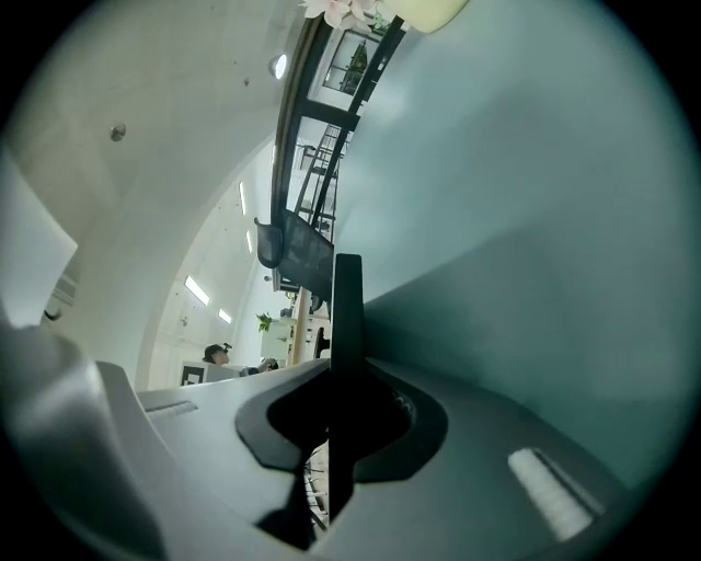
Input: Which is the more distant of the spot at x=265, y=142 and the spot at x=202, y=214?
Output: That would be the spot at x=265, y=142.
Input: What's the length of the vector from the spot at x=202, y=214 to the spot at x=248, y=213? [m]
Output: Roughly 3.454 metres.
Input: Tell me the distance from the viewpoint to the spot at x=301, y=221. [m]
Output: Roughly 0.672 metres.
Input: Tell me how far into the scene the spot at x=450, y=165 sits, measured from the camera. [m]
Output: About 0.071 metres.
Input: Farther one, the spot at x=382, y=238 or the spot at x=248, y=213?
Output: Farther: the spot at x=248, y=213
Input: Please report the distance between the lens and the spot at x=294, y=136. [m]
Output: Its depth is about 0.463 metres.
